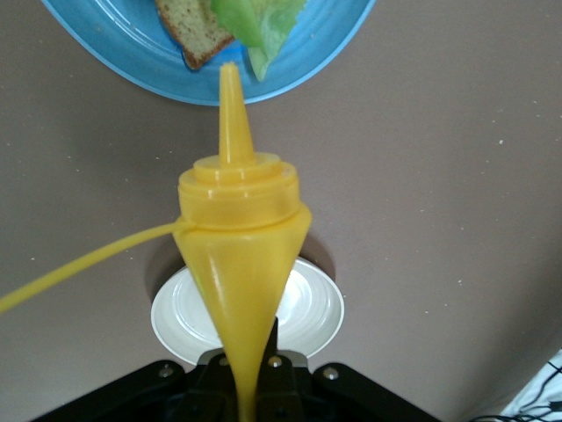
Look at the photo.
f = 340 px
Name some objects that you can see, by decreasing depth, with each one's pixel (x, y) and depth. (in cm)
1. white plate: [310, 312]; 38.1 cm
2. blue plate: [129, 37]; 21.1 cm
3. bread slice: [192, 24]; 20.4 cm
4. green lettuce leaf: [262, 26]; 19.8 cm

